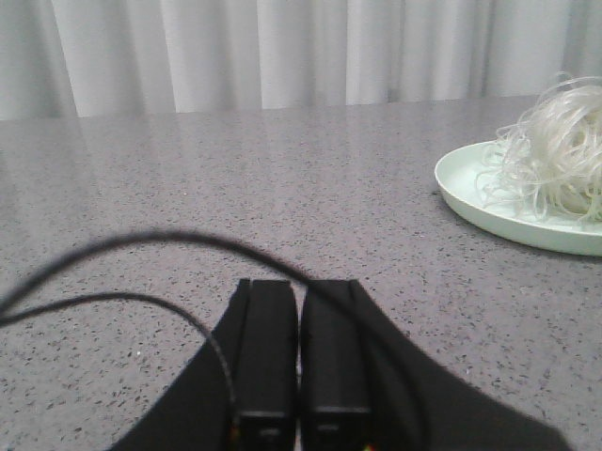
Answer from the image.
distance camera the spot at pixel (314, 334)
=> approximately 10cm
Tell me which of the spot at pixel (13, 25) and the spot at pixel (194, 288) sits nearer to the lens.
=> the spot at pixel (194, 288)
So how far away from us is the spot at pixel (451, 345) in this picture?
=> approximately 22cm
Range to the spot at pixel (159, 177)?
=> approximately 45cm
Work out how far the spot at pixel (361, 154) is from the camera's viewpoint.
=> approximately 47cm
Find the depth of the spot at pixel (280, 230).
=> approximately 33cm
